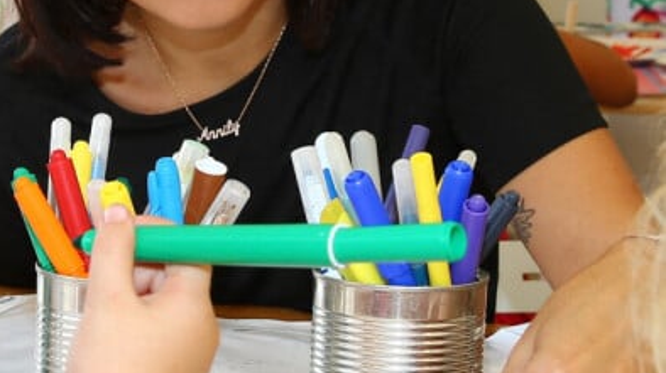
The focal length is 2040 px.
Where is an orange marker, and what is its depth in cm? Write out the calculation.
Location: (48, 228)
Endpoints: (16, 178), (78, 275)
Apparent size = sqrt((78 - 16)^2 + (275 - 178)^2) = 115 px
Actual size ≈ 4.9 cm
Distance from the camera = focal length * actual size / apparent size = 2040 * 4.9 / 115 = 86.9 cm
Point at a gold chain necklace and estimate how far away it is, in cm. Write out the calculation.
Location: (230, 122)
Endpoints: (163, 75), (252, 100)
Apparent size = sqrt((252 - 163)^2 + (100 - 75)^2) = 92 px
Actual size ≈ 5.9 cm
Distance from the camera = focal length * actual size / apparent size = 2040 * 5.9 / 92 = 130.8 cm
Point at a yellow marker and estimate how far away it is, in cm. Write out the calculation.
Location: (428, 210)
Endpoints: (420, 152), (442, 286)
Apparent size = sqrt((442 - 420)^2 + (286 - 152)^2) = 136 px
Actual size ≈ 5.6 cm
Distance from the camera = focal length * actual size / apparent size = 2040 * 5.6 / 136 = 84.0 cm
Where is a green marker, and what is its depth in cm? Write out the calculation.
Location: (291, 245)
Endpoints: (78, 245), (464, 242)
Apparent size = sqrt((464 - 78)^2 + (245 - 242)^2) = 386 px
Actual size ≈ 14.6 cm
Distance from the camera = focal length * actual size / apparent size = 2040 * 14.6 / 386 = 77.2 cm
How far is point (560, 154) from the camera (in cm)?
118.2
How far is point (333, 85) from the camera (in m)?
1.306
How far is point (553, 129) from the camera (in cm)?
119.2
